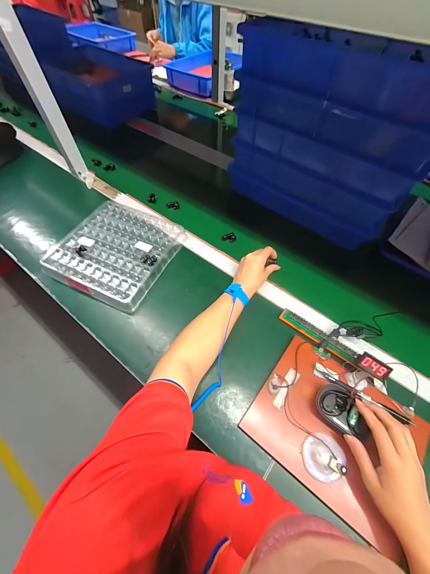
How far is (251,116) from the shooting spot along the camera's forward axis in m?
0.534

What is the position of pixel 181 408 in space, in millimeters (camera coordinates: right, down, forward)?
(-44, 158, 302)

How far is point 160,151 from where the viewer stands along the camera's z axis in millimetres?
1119

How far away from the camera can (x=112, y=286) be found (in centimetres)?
51.8

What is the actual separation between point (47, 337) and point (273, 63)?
4.516 feet

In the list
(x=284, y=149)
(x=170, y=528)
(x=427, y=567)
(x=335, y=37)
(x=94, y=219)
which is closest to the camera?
(x=170, y=528)

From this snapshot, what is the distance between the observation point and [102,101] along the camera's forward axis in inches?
33.23

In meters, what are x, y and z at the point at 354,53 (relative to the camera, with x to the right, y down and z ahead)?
(0.210, -0.351, 0.347)

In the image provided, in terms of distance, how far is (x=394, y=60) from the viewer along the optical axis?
31.8cm

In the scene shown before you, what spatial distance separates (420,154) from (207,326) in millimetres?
456

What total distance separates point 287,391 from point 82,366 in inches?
44.39

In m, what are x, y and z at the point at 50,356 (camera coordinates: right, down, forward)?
(-0.817, 0.345, 1.148)

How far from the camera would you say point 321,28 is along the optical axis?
358mm

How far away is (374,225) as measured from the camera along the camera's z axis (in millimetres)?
526

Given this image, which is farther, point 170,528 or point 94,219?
point 94,219

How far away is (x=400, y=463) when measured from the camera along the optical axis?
30.4 centimetres

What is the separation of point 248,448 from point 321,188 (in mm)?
545

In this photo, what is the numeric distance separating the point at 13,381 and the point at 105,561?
4.375 feet

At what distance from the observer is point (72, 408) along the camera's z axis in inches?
42.42

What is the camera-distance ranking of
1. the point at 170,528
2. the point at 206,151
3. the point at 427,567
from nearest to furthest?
1. the point at 170,528
2. the point at 427,567
3. the point at 206,151

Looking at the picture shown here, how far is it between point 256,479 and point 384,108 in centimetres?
58.3

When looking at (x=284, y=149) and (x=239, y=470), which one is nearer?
(x=239, y=470)
